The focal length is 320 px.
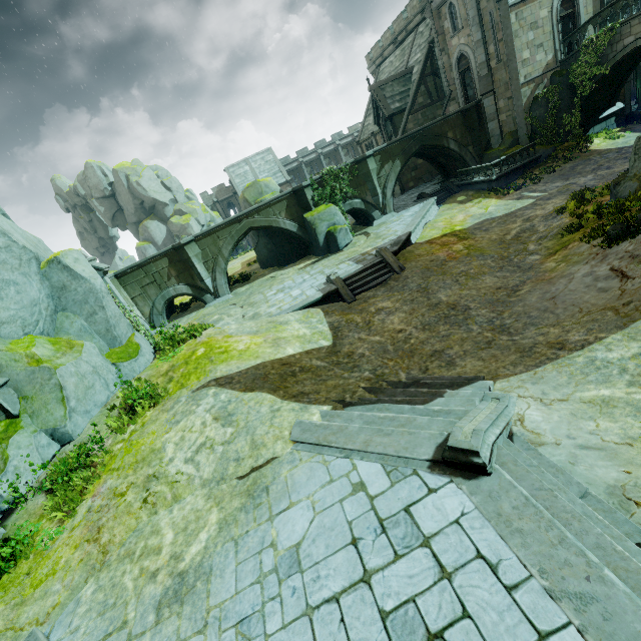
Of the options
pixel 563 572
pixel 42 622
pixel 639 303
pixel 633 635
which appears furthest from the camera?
pixel 639 303

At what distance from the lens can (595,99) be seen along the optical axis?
22812 millimetres

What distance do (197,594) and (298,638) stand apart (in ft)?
6.70

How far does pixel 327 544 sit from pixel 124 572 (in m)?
4.24

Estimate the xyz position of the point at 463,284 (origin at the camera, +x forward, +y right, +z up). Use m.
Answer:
(13.08, 5.82, 1.45)

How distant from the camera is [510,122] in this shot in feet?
80.7

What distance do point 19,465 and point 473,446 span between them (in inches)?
465

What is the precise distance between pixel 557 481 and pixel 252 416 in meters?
6.46

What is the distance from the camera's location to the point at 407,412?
7.14m

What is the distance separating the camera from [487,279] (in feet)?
43.0

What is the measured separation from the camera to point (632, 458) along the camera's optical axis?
194 inches

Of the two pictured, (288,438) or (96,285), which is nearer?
(288,438)

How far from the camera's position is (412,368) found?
958 cm

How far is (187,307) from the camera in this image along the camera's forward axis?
83.6ft

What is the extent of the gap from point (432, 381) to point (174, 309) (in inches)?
954

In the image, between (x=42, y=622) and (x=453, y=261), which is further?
(x=453, y=261)

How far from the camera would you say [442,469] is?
5316 millimetres

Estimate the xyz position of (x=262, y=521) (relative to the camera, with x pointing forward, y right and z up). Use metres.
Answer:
(5.88, -1.06, -3.69)

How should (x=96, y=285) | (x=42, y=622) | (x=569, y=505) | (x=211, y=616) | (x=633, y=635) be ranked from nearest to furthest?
(x=633, y=635) < (x=569, y=505) < (x=211, y=616) < (x=42, y=622) < (x=96, y=285)

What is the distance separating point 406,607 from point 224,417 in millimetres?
5982

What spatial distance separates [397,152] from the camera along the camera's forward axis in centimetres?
2417

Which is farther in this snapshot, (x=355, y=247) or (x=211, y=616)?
(x=355, y=247)

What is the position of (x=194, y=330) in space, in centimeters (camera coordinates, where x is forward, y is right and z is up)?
(1398, -548, -42)
